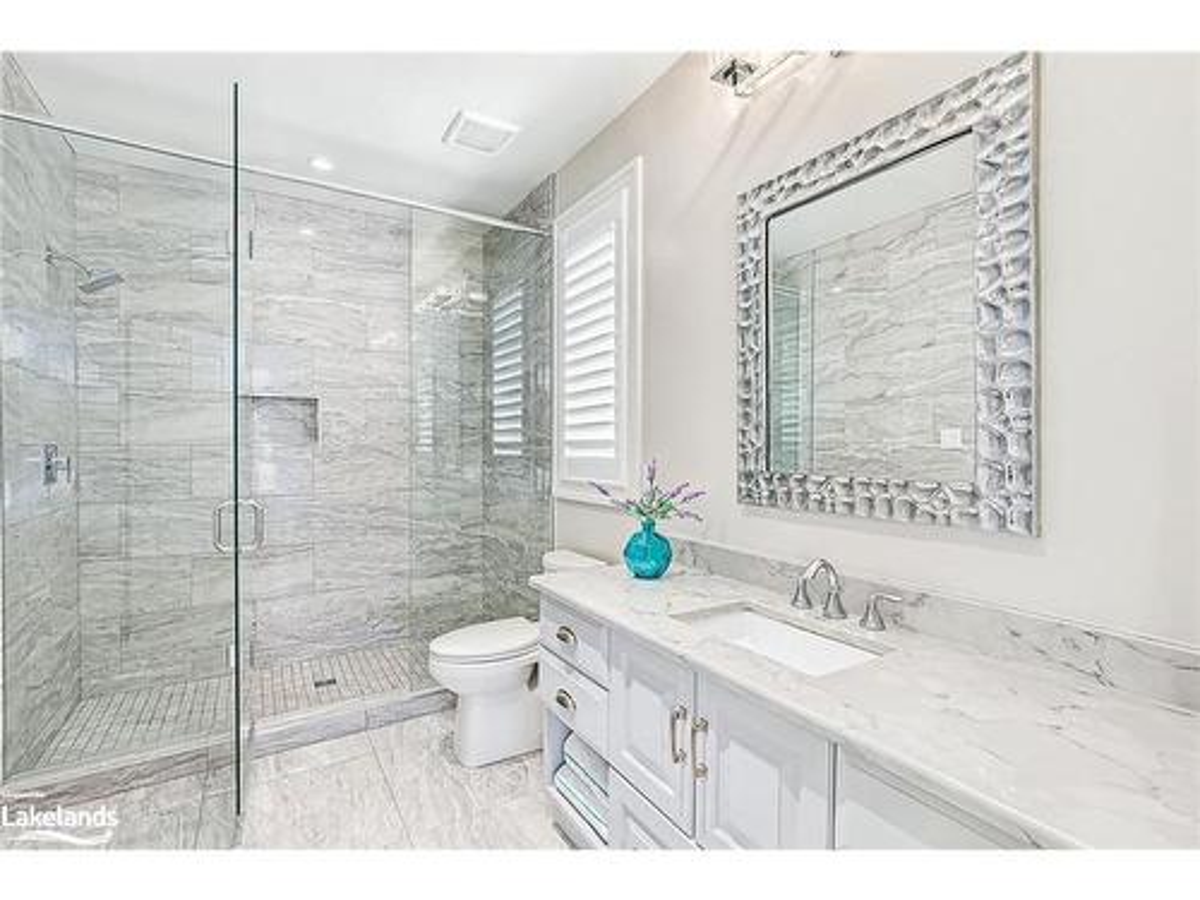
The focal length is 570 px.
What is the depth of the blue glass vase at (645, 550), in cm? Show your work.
Edges: (648, 519), (648, 580)
Physical span ≈ 19.2 cm
Apparent span = 580 − 519 = 61 px
Depth = focal length × physical span ÷ apparent span = 570 × 19.2 ÷ 61 = 179.4 cm
